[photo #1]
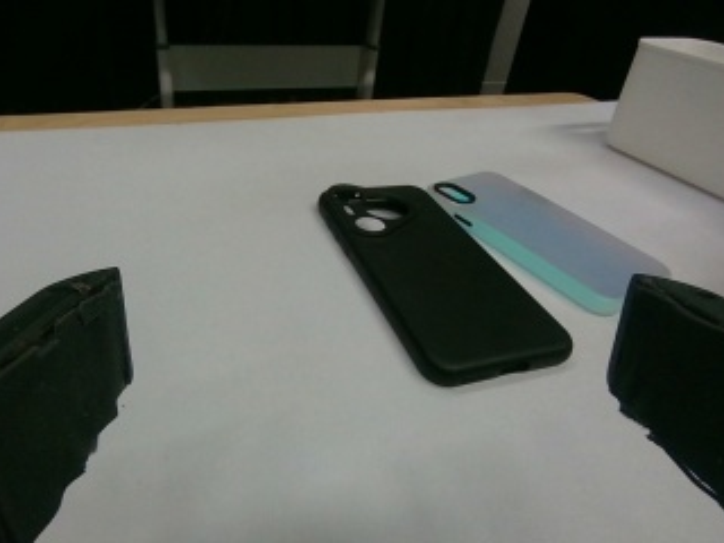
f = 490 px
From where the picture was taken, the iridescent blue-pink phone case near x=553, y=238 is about 12.2 inches away.
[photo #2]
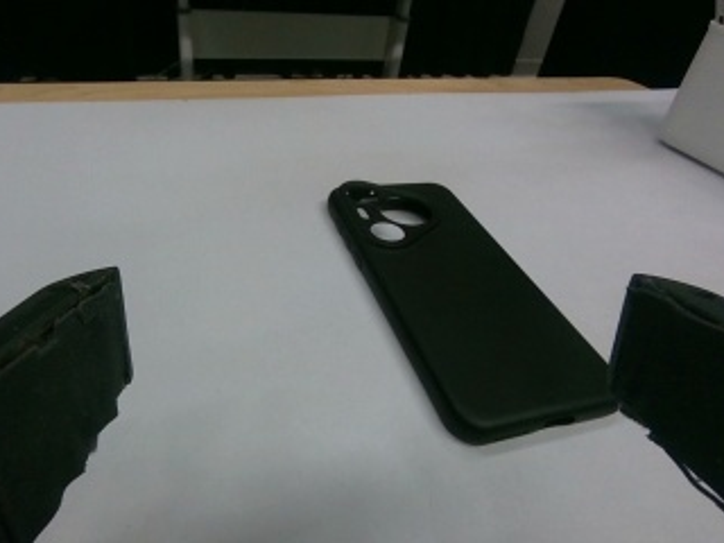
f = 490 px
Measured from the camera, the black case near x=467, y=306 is 8.5 inches away.
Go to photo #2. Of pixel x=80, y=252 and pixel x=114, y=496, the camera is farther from pixel x=80, y=252.
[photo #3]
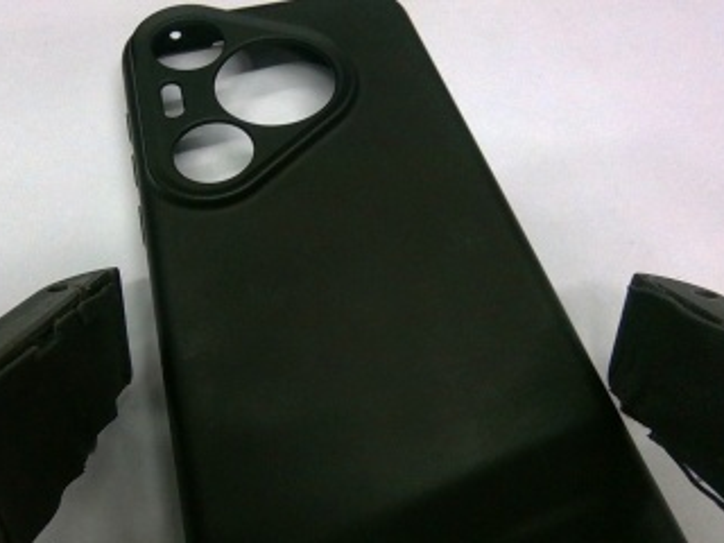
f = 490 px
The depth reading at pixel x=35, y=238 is 4.1 inches.
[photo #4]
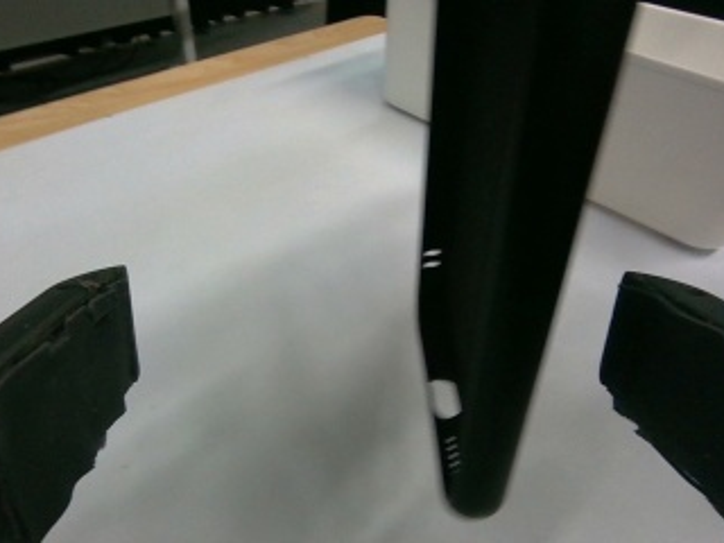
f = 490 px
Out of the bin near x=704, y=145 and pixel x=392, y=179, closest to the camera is the bin near x=704, y=145.
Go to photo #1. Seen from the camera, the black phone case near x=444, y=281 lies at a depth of 9.9 inches.
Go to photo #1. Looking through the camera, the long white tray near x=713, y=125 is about 16.2 inches away.
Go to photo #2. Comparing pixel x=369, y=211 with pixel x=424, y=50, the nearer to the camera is pixel x=369, y=211.
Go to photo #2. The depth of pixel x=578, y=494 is 6.6 inches.
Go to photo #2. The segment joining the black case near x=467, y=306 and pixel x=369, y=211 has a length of 3.0 inches.
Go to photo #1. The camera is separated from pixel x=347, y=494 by 6.4 inches.
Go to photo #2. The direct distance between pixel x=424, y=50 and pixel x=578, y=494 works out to 97.9 inches.
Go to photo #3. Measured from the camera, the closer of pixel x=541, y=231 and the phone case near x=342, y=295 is the phone case near x=342, y=295.
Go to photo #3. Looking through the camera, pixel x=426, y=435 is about 3.3 inches away.
